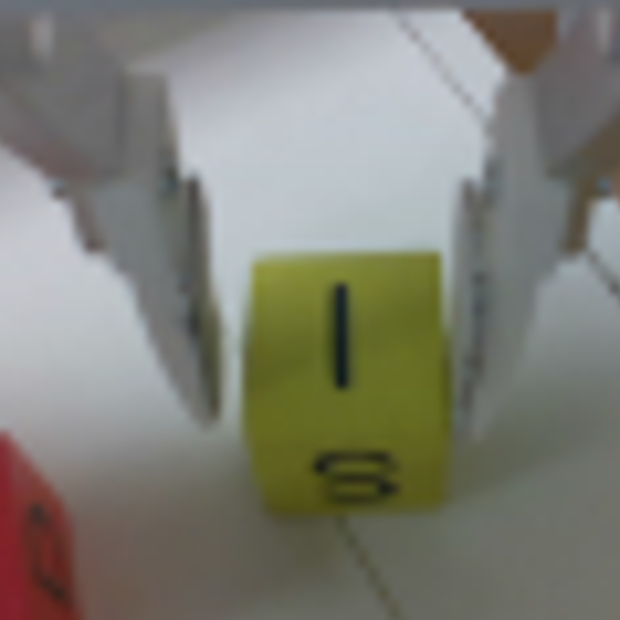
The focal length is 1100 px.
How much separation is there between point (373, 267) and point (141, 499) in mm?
63

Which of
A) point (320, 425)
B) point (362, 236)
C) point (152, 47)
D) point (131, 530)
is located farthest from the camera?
point (152, 47)

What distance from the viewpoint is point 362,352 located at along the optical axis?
177 mm

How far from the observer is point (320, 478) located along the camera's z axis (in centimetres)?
18.5

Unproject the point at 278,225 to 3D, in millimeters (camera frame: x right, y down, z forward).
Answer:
(-7, -18, 233)

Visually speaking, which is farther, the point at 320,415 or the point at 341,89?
the point at 341,89

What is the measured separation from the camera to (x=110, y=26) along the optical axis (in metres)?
0.267

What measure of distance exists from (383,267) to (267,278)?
19 millimetres

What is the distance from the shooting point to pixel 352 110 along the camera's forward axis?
24.8 centimetres

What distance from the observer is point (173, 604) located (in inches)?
7.68

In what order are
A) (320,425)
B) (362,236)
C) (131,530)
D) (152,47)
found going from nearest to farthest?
(320,425) < (131,530) < (362,236) < (152,47)

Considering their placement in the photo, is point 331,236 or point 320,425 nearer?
point 320,425

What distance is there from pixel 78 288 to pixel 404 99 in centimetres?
8.3

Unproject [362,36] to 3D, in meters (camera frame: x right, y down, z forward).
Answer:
(0.012, -0.063, 0.258)

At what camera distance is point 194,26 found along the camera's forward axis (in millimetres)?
265

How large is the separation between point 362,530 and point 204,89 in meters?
0.111

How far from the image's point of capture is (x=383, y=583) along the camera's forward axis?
193 mm

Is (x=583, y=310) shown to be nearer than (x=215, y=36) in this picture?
Yes

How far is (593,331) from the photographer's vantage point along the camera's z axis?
21.4 cm

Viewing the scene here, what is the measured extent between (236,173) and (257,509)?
77 millimetres

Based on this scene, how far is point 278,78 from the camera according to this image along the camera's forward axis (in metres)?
0.254

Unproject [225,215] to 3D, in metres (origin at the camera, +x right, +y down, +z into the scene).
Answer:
(-0.018, -0.020, 0.236)
